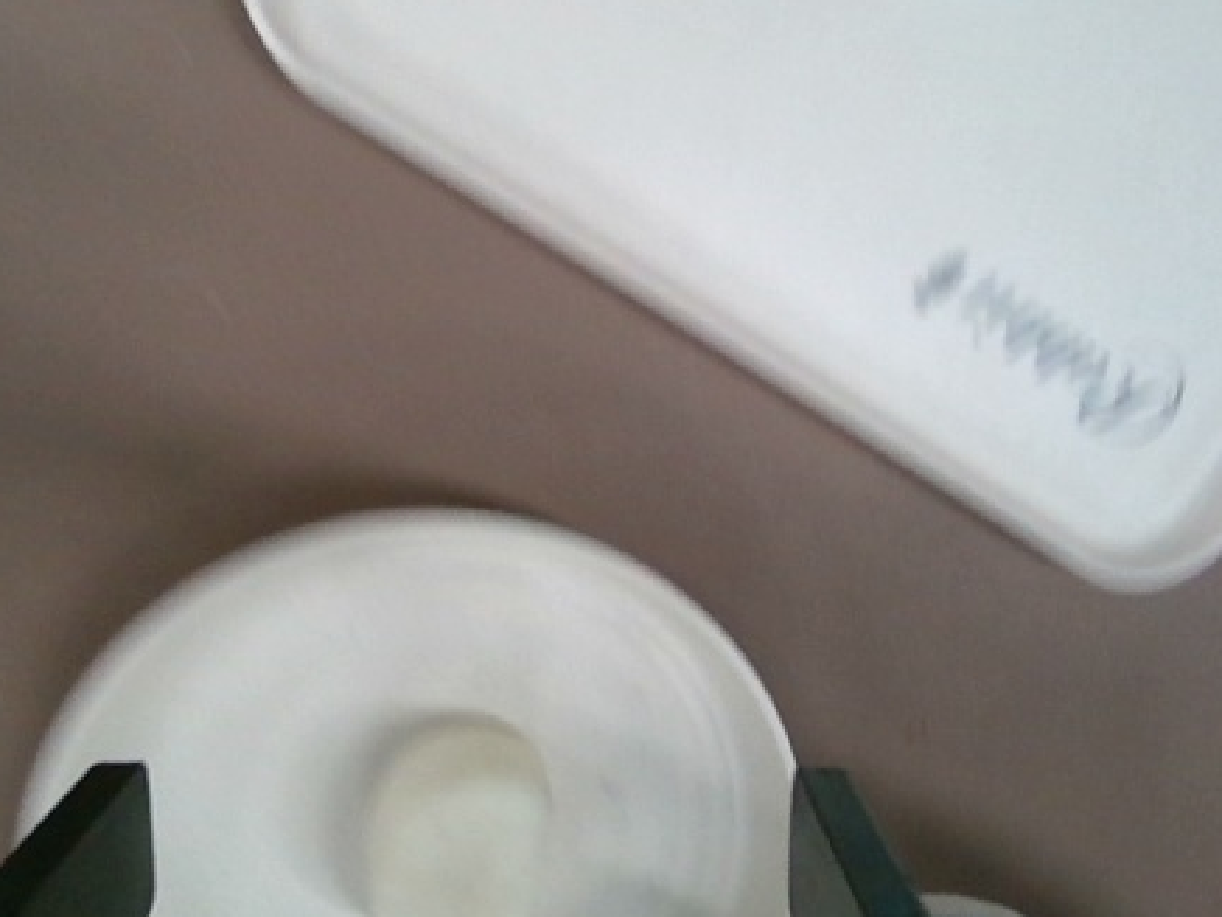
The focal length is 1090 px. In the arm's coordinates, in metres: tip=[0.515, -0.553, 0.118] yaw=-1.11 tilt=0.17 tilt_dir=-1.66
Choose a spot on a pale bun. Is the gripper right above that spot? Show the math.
Pale bun: at (455, 845)
Where the gripper would land: (435, 602)
Error right in the image ≈ 0.003 m
Error up in the image ≈ -0.068 m
Image right, in the arm's axes = (cos(yaw), sin(yaw)) = (cos(-1.11), sin(-1.11)) = (0.445, -0.896)
Image up, in the arm's axes = (-sin(yaw), cos(yaw)) = (0.896, 0.445)
Move = error right · image right + error up · image up = 0.003 · (0.445, -0.896) + (-0.068) · (0.896, 0.445) = (-0.060, -0.033) m
Target = tip + move = (0.515, -0.553) + (-0.060, -0.033) = (0.455, -0.586) m
Distance to move = √((-0.060)² + (-0.033)²) = 0.068 m
Lined up (within 0.02 m)? 0.068 ≥ 0.02, so no
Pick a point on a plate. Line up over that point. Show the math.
Plate: at (194, 694)
Where the gripper would land: (435, 602)
Error right in the image ≈ -0.059 m
Error up in the image ≈ -0.021 m
Image right, in the arm's axes = (cos(yaw), sin(yaw)) = (cos(-1.11), sin(-1.11)) = (0.445, -0.896)
Image up, in the arm's axes = (-sin(yaw), cos(yaw)) = (0.896, 0.445)
Move = error right · image right + error up · image up = -0.059 · (0.445, -0.896) + (-0.021) · (0.896, 0.445) = (-0.045, 0.044) m
Target = tip + move = (0.515, -0.553) + (-0.045, 0.044) = (0.470, -0.509) m
Distance to move = √((-0.045)² + 0.044²) = 0.063 m
Lined up before moving (within 0.02 m)? 0.063 ≥ 0.02, so no
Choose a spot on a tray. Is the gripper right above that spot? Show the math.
Tray: at (864, 105)
Where the gripper would land: (435, 602)
Error right in the image ≈ 0.111 m
Error up in the image ≈ 0.119 m
Image right, in the arm's axes = (cos(yaw), sin(yaw)) = (cos(-1.11), sin(-1.11)) = (0.445, -0.896)
Image up, in the arm's axes = (-sin(yaw), cos(yaw)) = (0.896, 0.445)
Move = error right · image right + error up · image up = 0.111 · (0.445, -0.896) + 0.119 · (0.896, 0.445) = (0.156, -0.047) m
Target = tip + move = (0.515, -0.553) + (0.156, -0.047) = (0.671, -0.600) m
Distance to move = √(0.156² + (-0.047)²) = 0.163 m
Lined up (within 0.02 m)? 0.163 ≥ 0.02, so no
